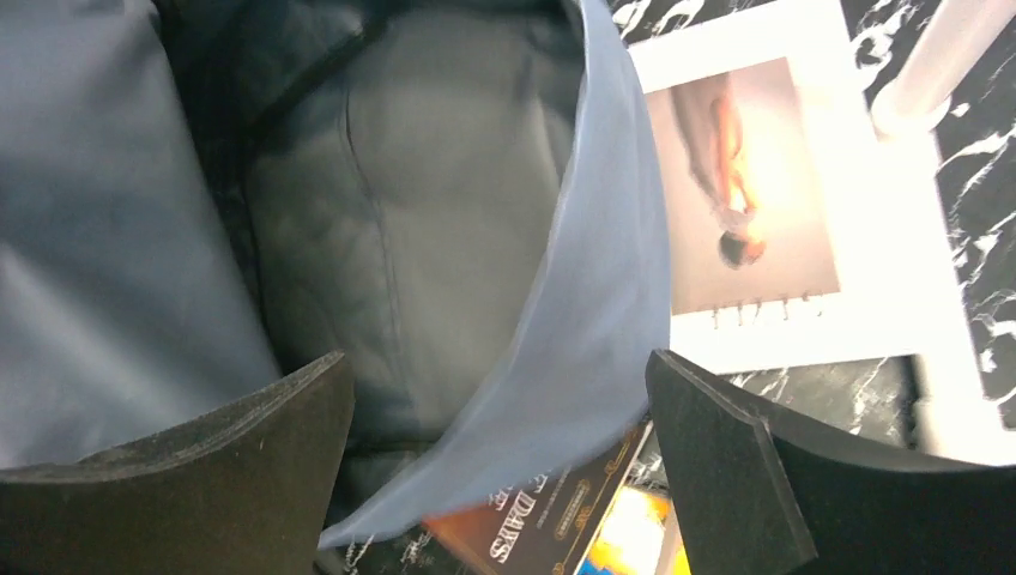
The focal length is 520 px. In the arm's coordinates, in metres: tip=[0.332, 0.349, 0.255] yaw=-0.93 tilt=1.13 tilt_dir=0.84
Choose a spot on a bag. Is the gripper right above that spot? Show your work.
Bag: pixel (424, 138)
Going straight down, the gripper lands at: (612, 379)
Offset right in the image ≈ -0.081 m
Offset up in the image ≈ 0.133 m
Image right, in the arm's axes = (cos(yaw), sin(yaw)) = (cos(-0.93), sin(-0.93)) = (0.598, -0.802)
Image up, in the arm's axes = (-sin(yaw), cos(yaw)) = (0.802, 0.598)
Move = offset right × image right + offset up × image up = -0.081 × (0.598, -0.802) + 0.133 × (0.802, 0.598) = (0.058, 0.144) m
Target = tip + move = (0.332, 0.349) + (0.058, 0.144) = (0.390, 0.493) m
Distance to move = √(0.058² + 0.144²) = 0.155 m
Lined up (within 0.02 m)? 0.155 ≥ 0.02, so no
